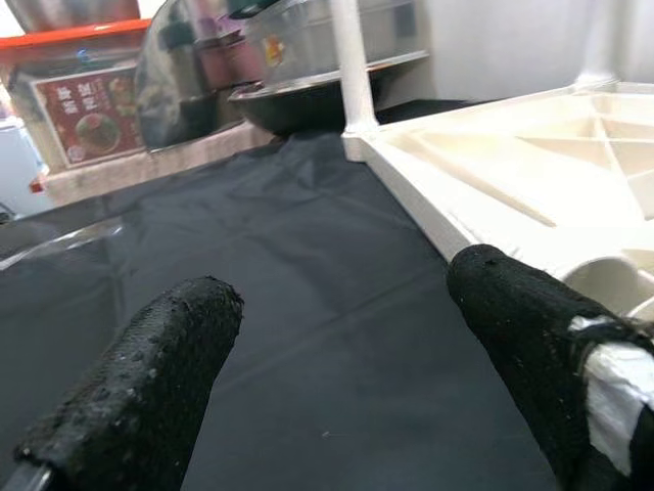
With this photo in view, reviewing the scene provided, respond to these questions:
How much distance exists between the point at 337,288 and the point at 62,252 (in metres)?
0.333

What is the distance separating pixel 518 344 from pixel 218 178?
56.2cm

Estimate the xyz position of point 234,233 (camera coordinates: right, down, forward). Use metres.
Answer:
(-0.094, -0.012, 0.397)

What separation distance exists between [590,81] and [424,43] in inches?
14.05

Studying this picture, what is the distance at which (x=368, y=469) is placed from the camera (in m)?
0.161

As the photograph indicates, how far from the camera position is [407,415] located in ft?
0.591

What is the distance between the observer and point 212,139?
996 millimetres

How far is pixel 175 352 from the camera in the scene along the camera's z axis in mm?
69

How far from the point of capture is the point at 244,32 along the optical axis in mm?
870

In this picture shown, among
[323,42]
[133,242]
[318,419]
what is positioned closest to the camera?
[318,419]

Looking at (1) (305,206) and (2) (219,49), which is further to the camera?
(2) (219,49)

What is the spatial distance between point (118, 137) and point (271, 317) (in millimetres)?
858

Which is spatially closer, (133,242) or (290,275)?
(290,275)

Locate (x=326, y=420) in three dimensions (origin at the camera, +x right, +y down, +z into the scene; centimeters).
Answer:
(-0.3, 7.8, 18.5)

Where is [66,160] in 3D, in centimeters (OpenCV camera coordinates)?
(-59.0, -19.1, 90.9)

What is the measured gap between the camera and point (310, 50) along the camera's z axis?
712mm

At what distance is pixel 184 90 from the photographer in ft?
3.204

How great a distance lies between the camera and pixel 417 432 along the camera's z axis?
172 mm

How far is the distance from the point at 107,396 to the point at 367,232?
30.1 cm

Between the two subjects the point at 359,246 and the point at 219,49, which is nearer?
the point at 359,246

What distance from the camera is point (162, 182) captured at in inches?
25.28

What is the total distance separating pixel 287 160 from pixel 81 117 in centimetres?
58.3

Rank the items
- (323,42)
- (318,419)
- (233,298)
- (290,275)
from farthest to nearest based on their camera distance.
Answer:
(323,42) > (290,275) > (318,419) > (233,298)
